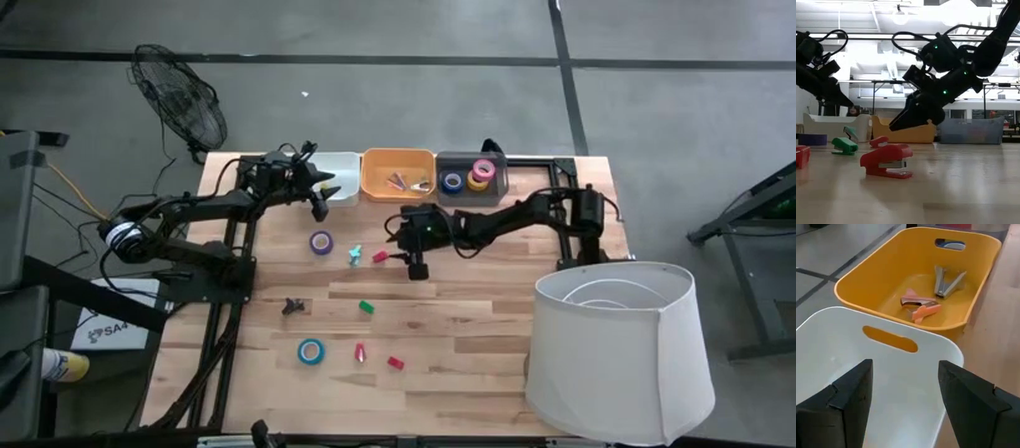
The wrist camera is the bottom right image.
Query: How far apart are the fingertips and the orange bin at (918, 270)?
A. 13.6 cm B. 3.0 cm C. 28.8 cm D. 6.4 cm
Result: C.
